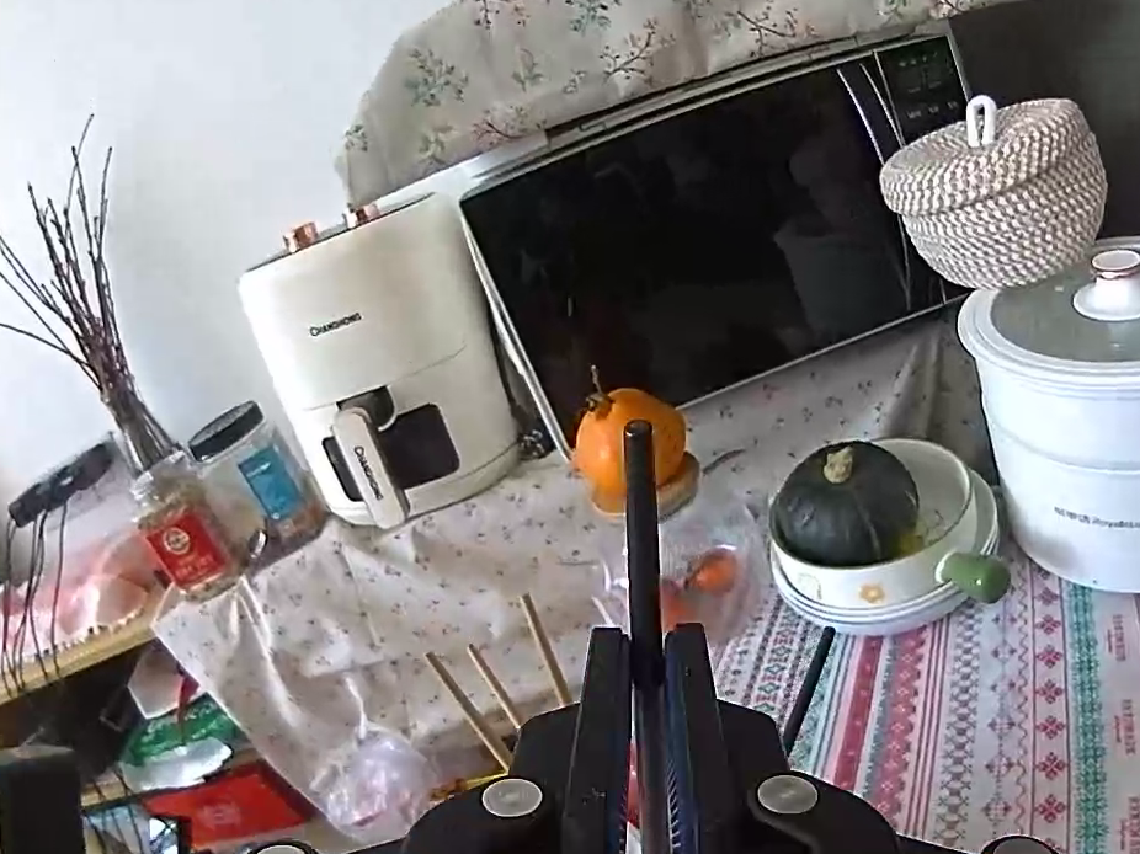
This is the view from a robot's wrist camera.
(1) If a person described the green pumpkin as being to the left of the white cooker here, did they get it right?
Solution: yes
(2) Suppose the white cooker gets towed away from the green pumpkin. Which side of the white cooker is at the front, left or right?
Solution: right
(3) With y measured downward from the top of the image, whose center has the higher y number, the green pumpkin or the white cooker?
Solution: the green pumpkin
